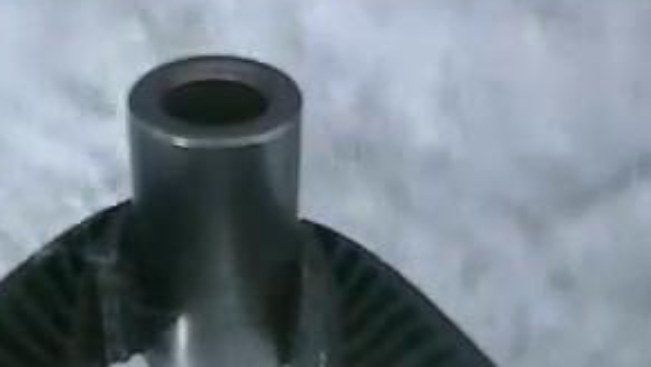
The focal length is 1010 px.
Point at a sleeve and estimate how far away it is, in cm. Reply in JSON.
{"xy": [211, 182], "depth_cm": 10.5}
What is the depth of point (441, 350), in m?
0.10
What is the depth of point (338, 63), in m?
0.18
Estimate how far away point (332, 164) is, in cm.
18.9
